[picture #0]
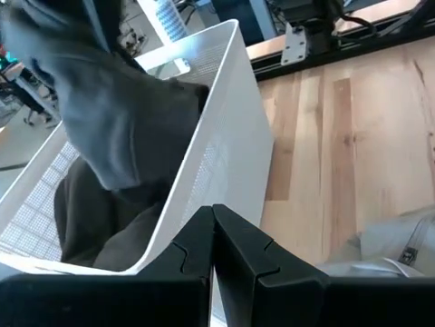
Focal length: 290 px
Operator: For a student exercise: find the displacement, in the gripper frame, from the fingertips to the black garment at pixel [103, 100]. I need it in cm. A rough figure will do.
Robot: 9 cm left, then 2 cm up, then 19 cm forward
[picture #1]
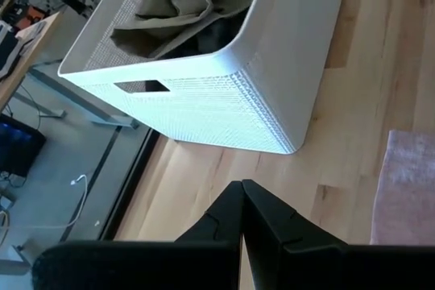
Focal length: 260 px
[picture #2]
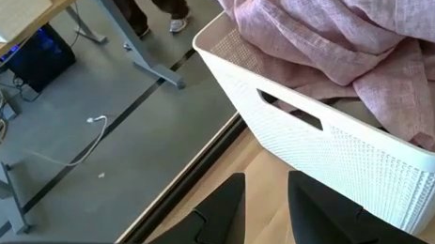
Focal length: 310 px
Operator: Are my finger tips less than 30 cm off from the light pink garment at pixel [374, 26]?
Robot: yes
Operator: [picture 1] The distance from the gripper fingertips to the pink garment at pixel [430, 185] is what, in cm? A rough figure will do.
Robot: 26 cm
